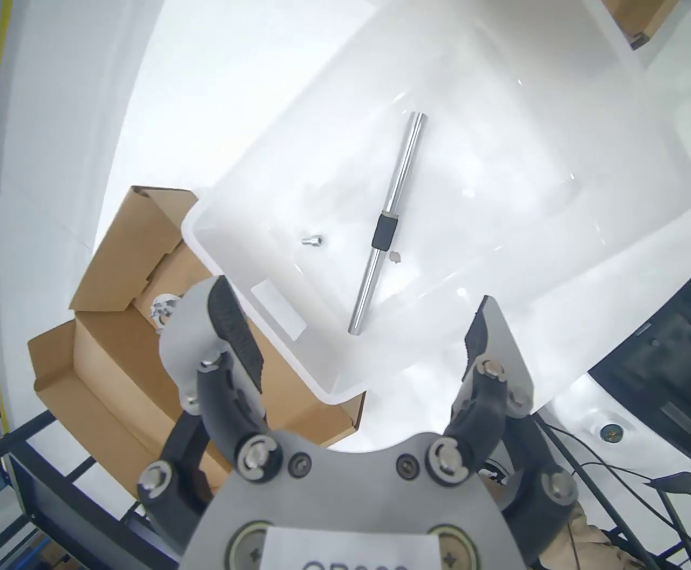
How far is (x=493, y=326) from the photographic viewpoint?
0.327ft

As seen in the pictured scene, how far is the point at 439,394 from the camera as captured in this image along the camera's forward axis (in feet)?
1.003

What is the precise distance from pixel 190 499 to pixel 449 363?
278 mm

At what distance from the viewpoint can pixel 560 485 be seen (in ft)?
0.200

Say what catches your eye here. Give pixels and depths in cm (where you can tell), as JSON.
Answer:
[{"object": "long metal rod", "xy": [390, 212], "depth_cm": 24.8}, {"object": "tiny nut", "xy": [396, 257], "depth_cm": 26.4}, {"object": "small bolt", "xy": [313, 242], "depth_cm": 27.8}, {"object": "clear plastic bin", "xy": [190, 226]}]

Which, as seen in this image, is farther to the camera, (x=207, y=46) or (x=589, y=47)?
(x=207, y=46)

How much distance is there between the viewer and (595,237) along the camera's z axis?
0.712ft

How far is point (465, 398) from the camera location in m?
0.081

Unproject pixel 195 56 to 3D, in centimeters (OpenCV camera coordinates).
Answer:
(-14.4, -23.0, 24.0)

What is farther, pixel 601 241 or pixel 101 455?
pixel 101 455

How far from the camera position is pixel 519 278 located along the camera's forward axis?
0.243 meters

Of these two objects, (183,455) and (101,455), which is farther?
(101,455)

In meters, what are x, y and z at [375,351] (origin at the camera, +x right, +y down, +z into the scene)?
(0.043, 0.075, 0.304)

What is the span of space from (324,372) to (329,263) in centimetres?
11.6

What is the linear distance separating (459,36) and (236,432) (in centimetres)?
29.5

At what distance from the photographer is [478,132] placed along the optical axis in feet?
0.698

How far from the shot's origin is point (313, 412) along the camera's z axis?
34.4 centimetres

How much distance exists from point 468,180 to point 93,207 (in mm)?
1421
